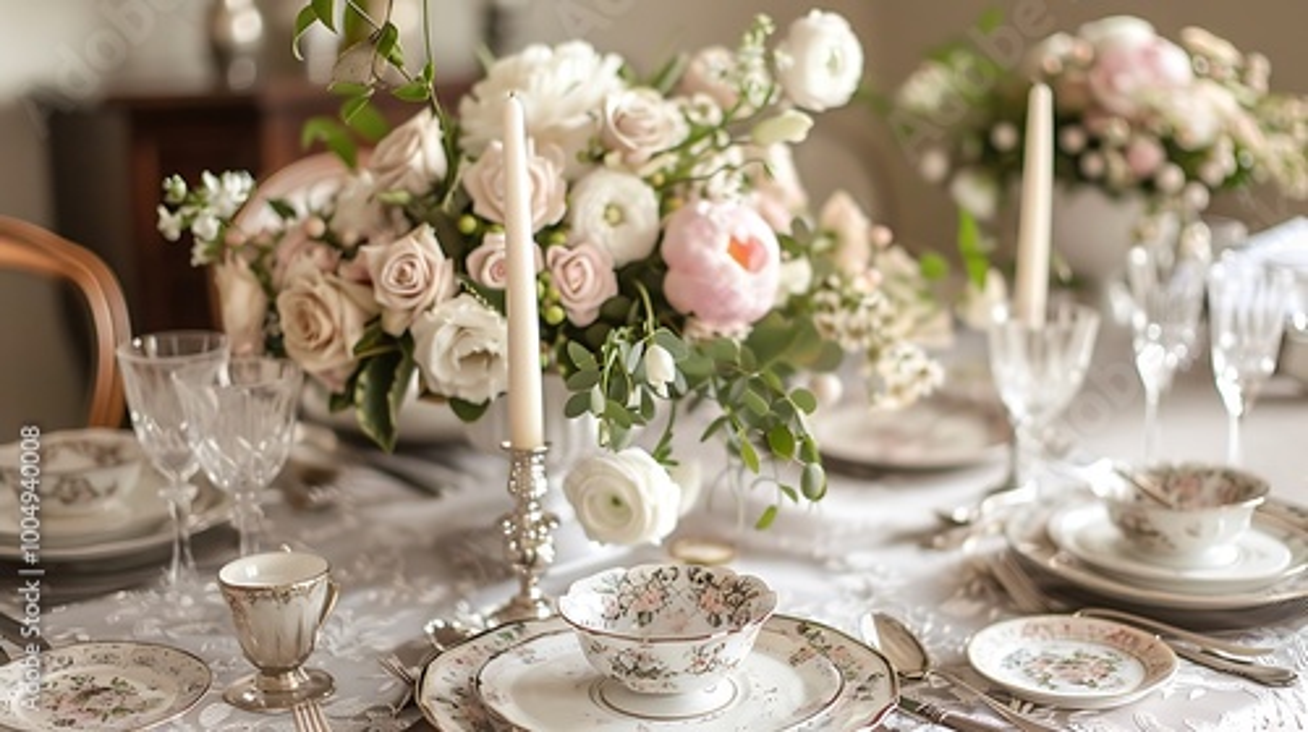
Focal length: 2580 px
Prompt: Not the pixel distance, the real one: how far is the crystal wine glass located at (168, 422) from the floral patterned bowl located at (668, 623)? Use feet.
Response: about 1.5 ft

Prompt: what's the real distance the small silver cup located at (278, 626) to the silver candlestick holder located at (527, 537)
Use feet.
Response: about 0.6 ft

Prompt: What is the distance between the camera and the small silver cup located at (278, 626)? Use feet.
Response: about 5.2 ft

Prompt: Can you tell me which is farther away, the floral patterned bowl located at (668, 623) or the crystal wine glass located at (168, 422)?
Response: the crystal wine glass

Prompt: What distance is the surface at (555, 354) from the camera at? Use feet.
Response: about 5.9 ft

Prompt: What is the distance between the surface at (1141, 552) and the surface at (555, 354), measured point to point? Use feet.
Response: about 1.4 ft

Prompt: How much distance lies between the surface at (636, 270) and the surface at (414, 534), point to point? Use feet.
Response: about 0.9 ft

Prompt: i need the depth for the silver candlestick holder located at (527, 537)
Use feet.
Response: about 5.6 ft

